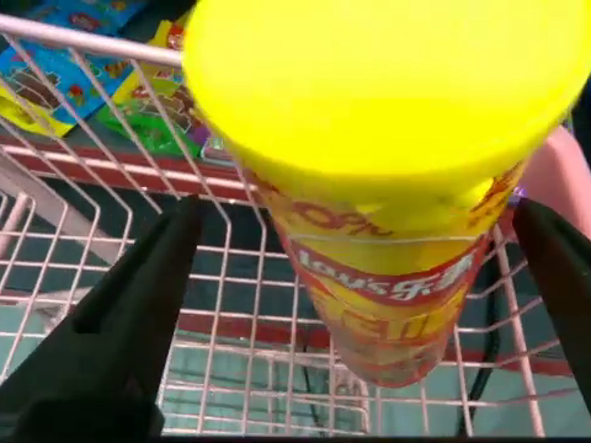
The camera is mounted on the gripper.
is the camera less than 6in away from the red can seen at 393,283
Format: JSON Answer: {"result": true}
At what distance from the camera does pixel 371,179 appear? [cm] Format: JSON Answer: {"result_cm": 6.3}
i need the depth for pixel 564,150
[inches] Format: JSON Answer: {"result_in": 6.5}
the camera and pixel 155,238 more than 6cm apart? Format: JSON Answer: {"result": true}
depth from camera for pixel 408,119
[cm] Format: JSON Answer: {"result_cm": 6.3}
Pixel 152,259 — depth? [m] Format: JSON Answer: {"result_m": 0.104}
